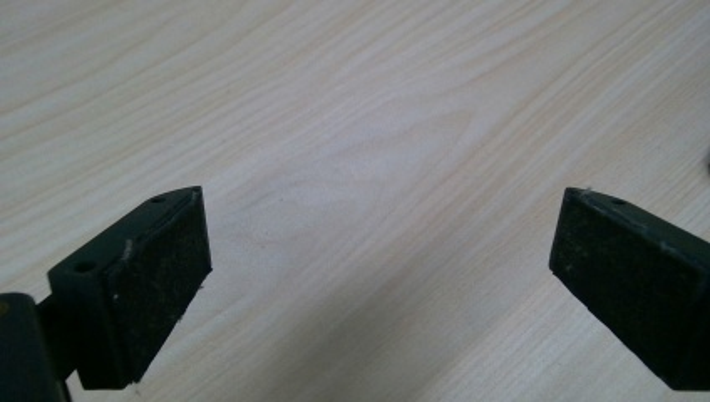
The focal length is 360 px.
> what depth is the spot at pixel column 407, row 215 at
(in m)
about 0.157 m
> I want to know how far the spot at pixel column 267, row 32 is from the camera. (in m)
about 0.193 m
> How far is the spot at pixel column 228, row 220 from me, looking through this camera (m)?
about 0.155 m
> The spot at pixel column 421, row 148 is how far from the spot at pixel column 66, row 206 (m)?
about 0.158 m
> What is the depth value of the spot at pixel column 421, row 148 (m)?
about 0.169 m
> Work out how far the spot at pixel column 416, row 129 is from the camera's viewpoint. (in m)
about 0.173 m
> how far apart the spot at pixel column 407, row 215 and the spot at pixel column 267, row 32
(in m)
about 0.124 m
